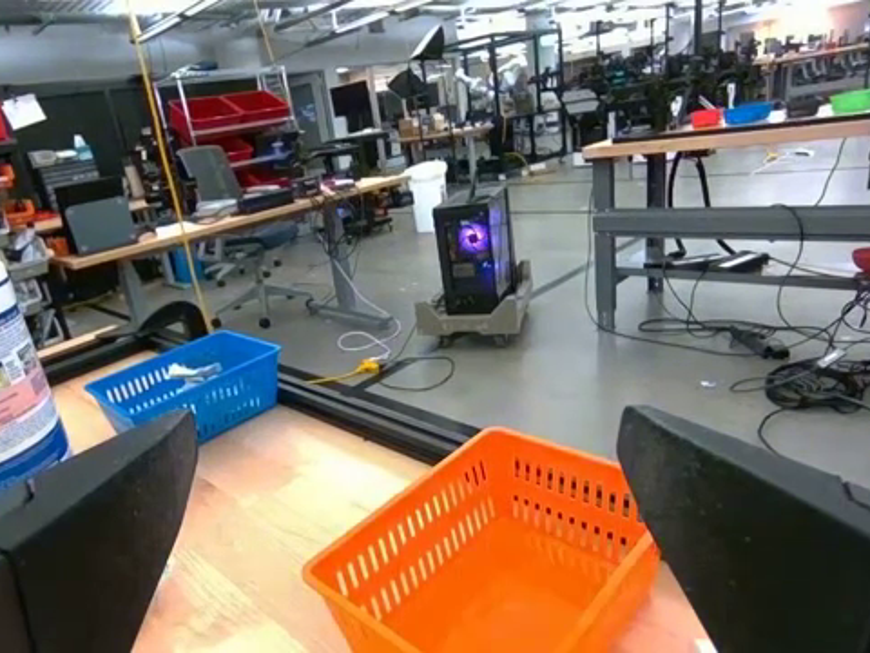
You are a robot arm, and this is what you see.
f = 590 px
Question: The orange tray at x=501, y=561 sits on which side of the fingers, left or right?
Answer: Right.

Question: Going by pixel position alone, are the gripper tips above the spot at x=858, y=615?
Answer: Yes.

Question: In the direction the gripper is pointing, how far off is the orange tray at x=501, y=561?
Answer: 16.1 cm.

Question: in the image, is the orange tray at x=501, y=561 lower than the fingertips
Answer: Yes.

